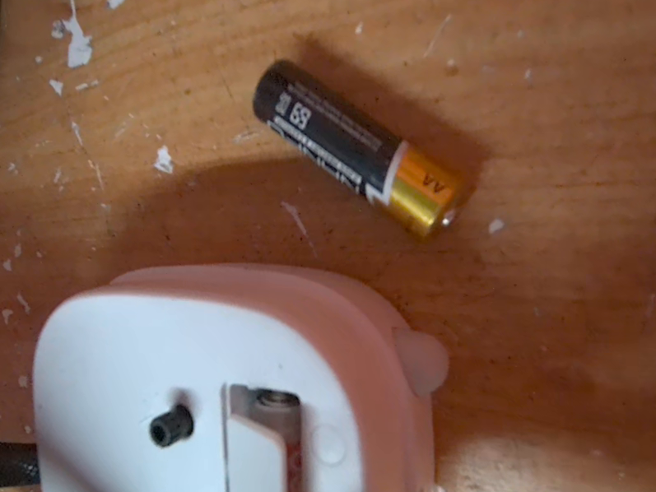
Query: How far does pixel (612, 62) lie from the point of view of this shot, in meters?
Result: I'd say 0.107 meters.
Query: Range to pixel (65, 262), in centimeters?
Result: Estimated at 17.5 centimeters.
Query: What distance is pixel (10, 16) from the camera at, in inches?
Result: About 7.0 inches.
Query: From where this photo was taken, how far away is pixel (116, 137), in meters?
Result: It's roughly 0.161 meters from the lens.
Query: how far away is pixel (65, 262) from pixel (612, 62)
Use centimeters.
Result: Around 15.7 centimeters, point to point.
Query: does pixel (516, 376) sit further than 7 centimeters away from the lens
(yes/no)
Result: Yes.
